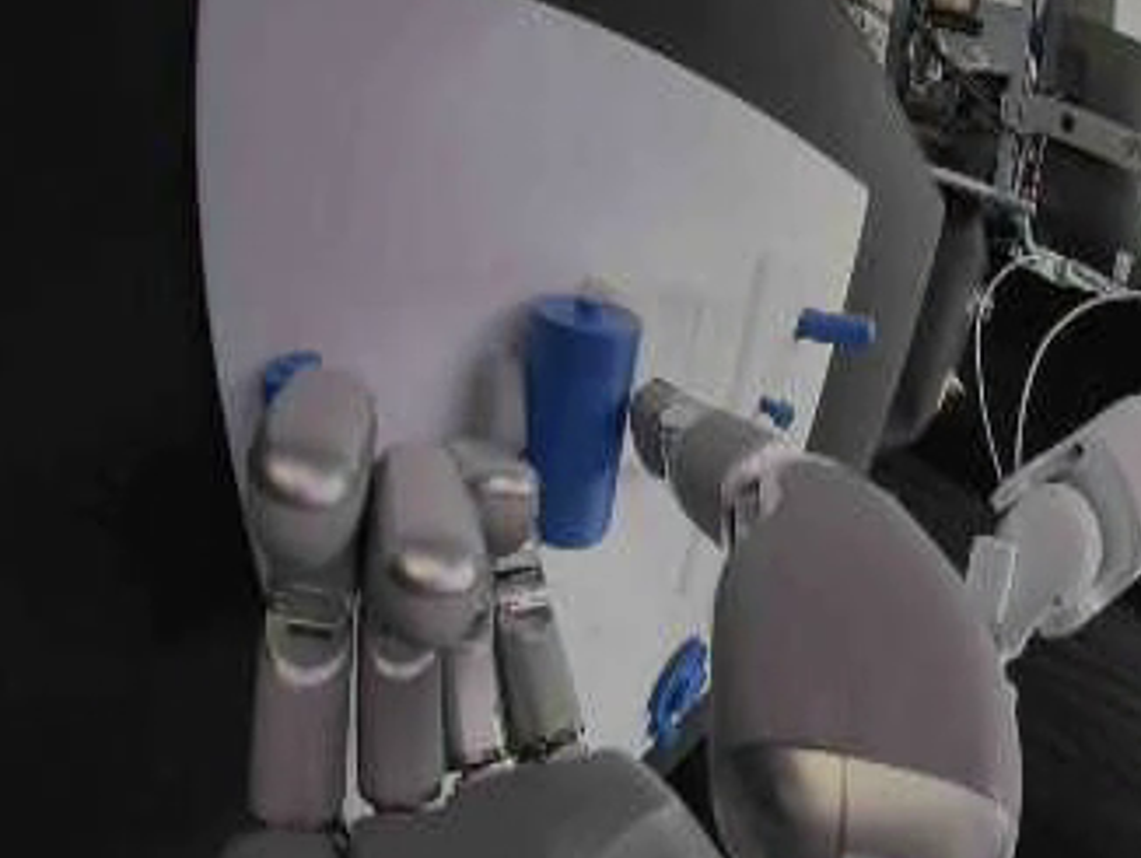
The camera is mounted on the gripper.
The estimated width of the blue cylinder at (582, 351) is 29 mm.
